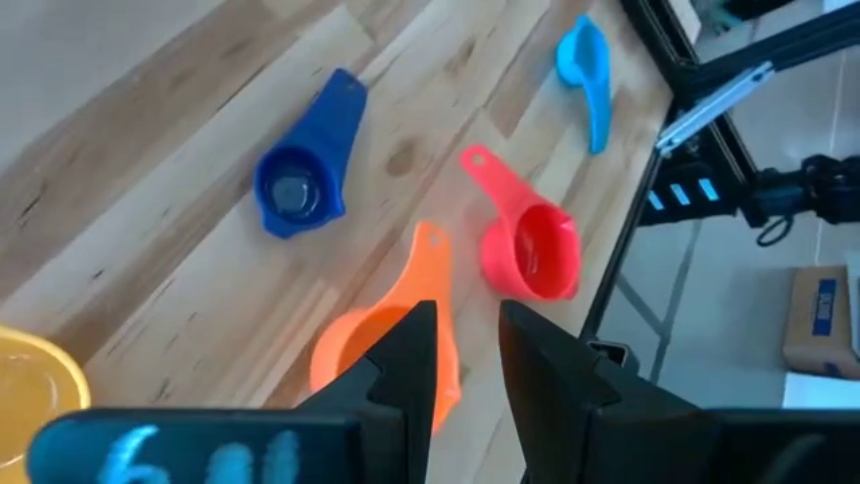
> If a level laser beam moves downward across the image from its top, which of the handle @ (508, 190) or the yellow cup @ (43, 382) does it cross first?
Options: the yellow cup | the handle
the handle
> Pulling the yellow cup @ (43, 382) toward the side edge of the photo it's farthest from: left or right?
Options: left | right
right
> Dragging the mouse pointer from the yellow cup @ (43, 382) to the handle in this image, which way would it move, right or left?
Options: left | right
right
> Which direction, left or right, should a viewer glance to move from the handle over to the orange cup @ (359, 328) in this picture?
Options: left | right
left
